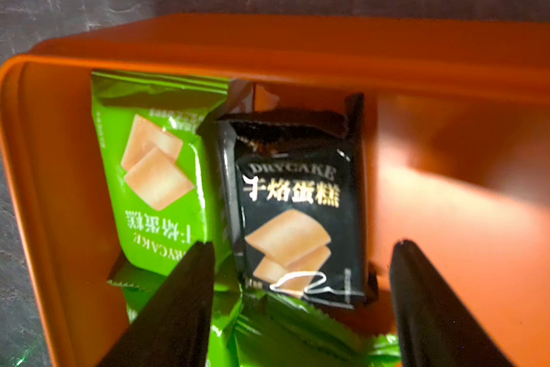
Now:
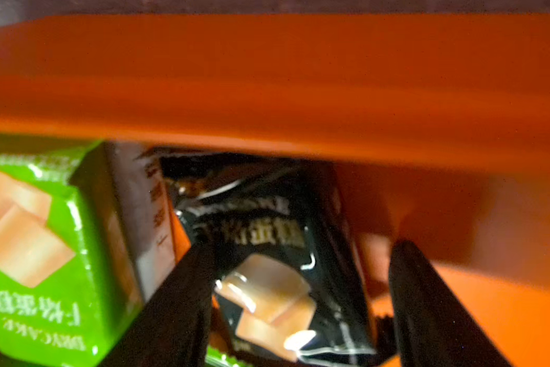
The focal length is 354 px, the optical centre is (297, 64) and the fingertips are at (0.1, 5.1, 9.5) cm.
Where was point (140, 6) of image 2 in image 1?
[244, 7]
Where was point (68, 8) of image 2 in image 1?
[190, 7]
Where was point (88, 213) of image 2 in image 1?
[206, 157]
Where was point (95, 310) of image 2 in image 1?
[202, 232]
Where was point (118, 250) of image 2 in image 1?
[222, 189]
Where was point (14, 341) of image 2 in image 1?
[140, 252]
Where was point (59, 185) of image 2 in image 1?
[189, 133]
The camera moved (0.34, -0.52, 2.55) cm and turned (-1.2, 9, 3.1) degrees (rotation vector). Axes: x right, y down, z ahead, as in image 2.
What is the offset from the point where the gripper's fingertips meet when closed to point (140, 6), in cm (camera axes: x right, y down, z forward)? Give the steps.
In image 1: (244, 7)
Lens distortion: small
Without the rotation = (244, 7) rotated by (1.2, -9, -3.1) degrees = (182, 2)
Parallax in x = 182 − 140 = 42 px
Pixels from centre = 182 − 297 = -115 px
Depth = (focal length × move right − pixels from centre × move ahead) ÷ parallax = (354 × 0.34 − (-115) × 2.55) ÷ 42 = (120.36 − (-293.25)) ÷ 42 = 413.61 ÷ 42 = 9.8 cm
Right of the camera = (x − centre x) × depth ÷ focal length = (140 − 297) × 9.8 ÷ 354 = -4.3 cm
Down from the camera = (y − centre y) × depth ÷ focal length = (6 − 64) × 9.8 ÷ 354 = -1.6 cm
From the fingertips = (right, down, depth) − fingertips = (-4.3, -1.6, 9.8) − (0.1, 5.1, 9.5) = (-4.4, -6.7, 0.3) cm
If I closed now, would that point be between the fingertips? no
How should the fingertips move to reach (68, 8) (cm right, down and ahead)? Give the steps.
In image 1: (190, 7)
Lens distortion: small
Without the rotation = (190, 7) rotated by (1.2, -9, -3.1) degrees = (122, 3)
Parallax in x = 122 − 68 = 54 px
Pixels from centre = 122 − 297 = -175 px
Depth = (focal length × move right − pixels from centre × move ahead) ÷ parallax = (354 × 0.34 − (-175) × 2.55) ÷ 54 = (120.36 − (-446.25)) ÷ 54 = 566.61 ÷ 54 = 10.5 cm
Right of the camera ≈ -6.8 cm
Down from the camera ≈ -1.5 cm
From the fingertips = (right, down, depth) − fingertips = (-6.8, -1.5, 10.5) − (0.1, 5.1, 9.5) = (-6.9, -6.6, 1.0) cm
If I closed now, would that point be between the fingertips? no
